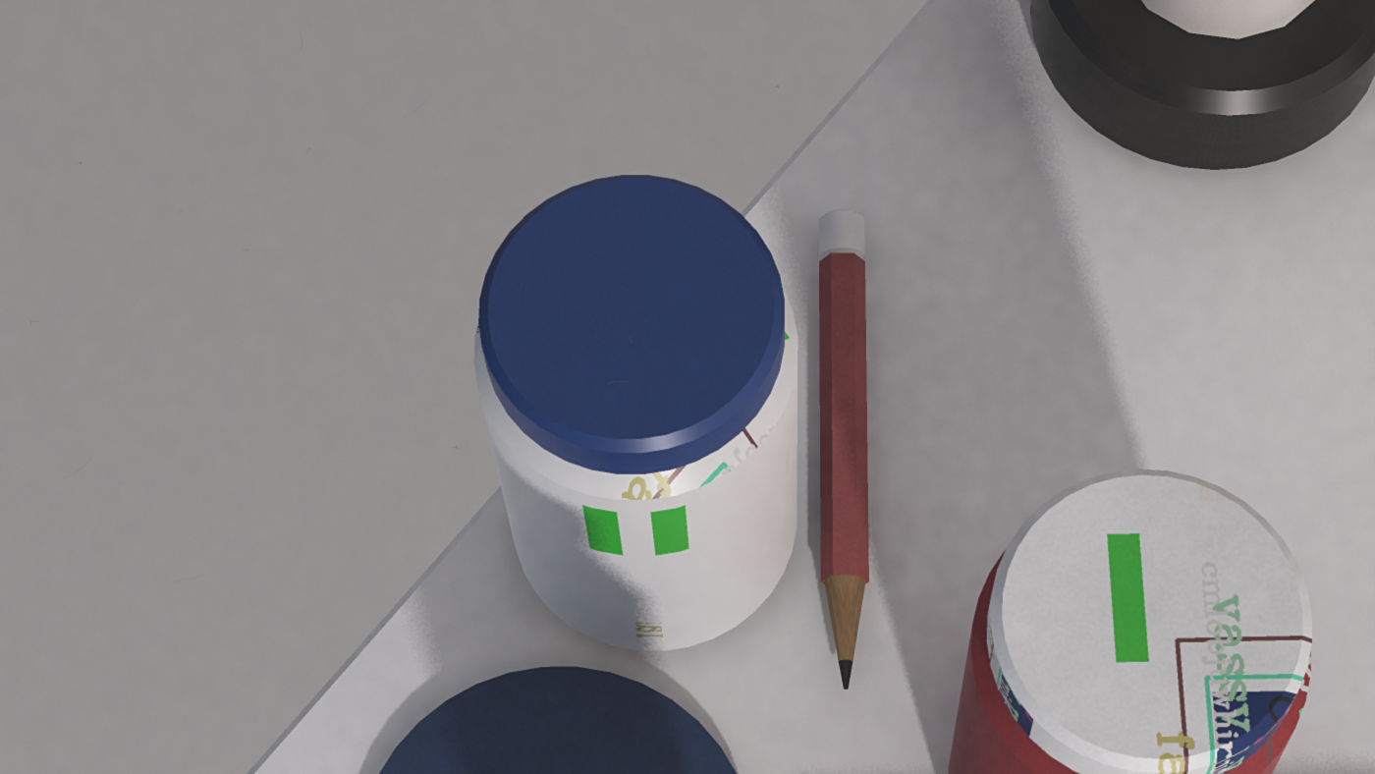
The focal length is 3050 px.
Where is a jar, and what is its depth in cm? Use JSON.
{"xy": [642, 409], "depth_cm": 57.8}
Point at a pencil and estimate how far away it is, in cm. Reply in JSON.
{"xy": [843, 426], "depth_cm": 69.2}
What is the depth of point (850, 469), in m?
0.69
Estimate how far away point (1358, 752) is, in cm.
66.9
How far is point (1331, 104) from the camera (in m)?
0.71
